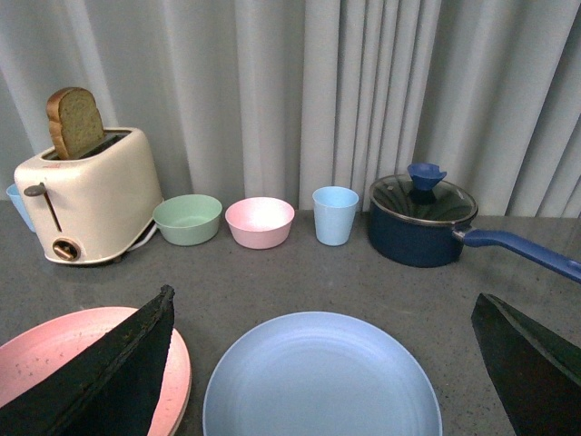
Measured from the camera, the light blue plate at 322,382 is 15 in away.
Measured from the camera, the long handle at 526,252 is 18 in away.
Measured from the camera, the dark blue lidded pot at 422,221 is 20 in away.
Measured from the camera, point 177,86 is 23 in away.
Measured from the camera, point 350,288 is 21 in away.
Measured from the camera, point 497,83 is 24 in away.
